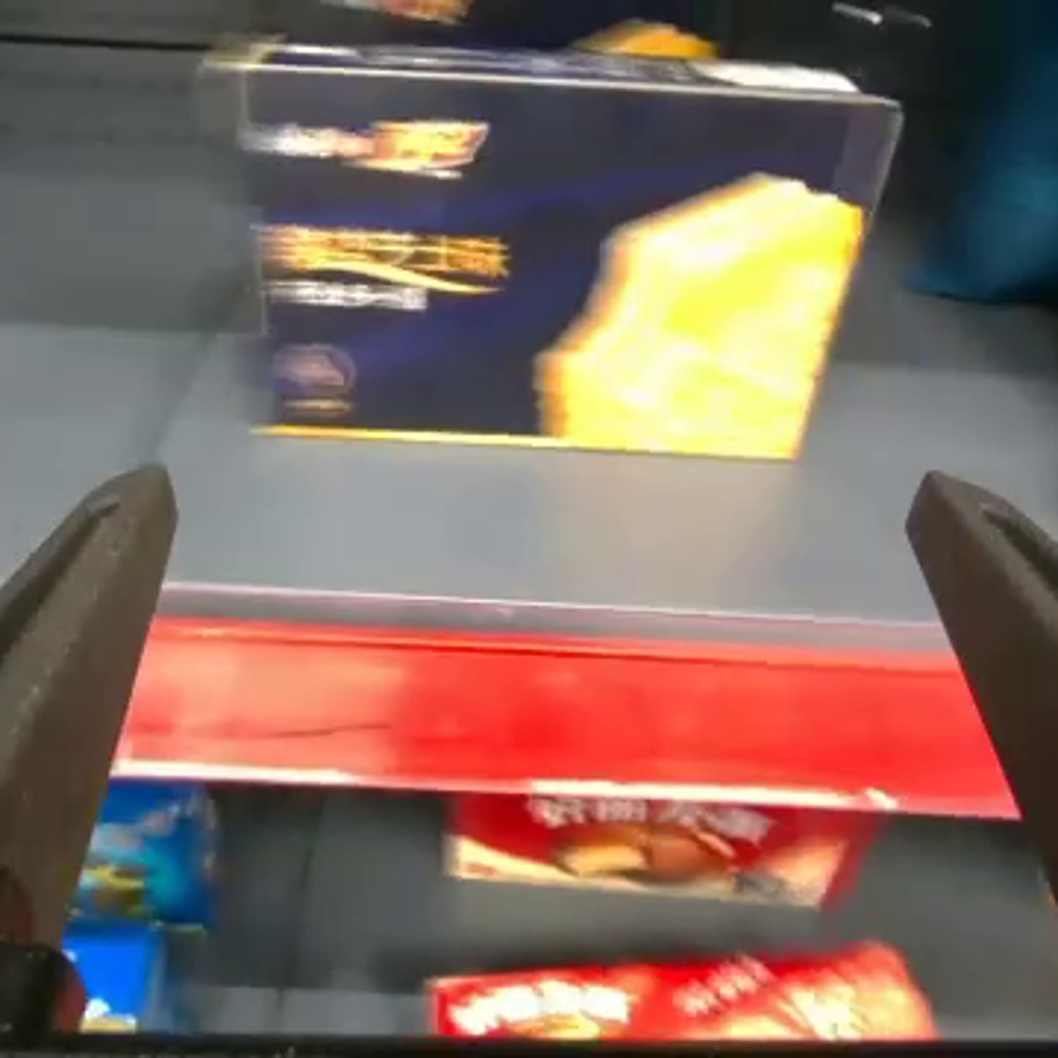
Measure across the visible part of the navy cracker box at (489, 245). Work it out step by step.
Actual span: about 17.6 cm
Opposite edges: (257, 234), (853, 264)
Span in pixels = sqrt((853 - 257)^2 + (264 - 234)^2) = 597 px
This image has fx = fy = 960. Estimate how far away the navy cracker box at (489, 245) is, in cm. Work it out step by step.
Distance from the camera = focal length * actual span / span in pixels = 960 * 17.6 / 597 = 28.3 cm
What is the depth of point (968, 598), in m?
0.111
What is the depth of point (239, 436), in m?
0.311
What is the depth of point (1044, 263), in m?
0.391
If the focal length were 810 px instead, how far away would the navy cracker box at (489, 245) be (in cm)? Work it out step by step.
Distance from the camera = focal length * actual span / span in pixels = 810 * 17.6 / 597 = 23.9 cm
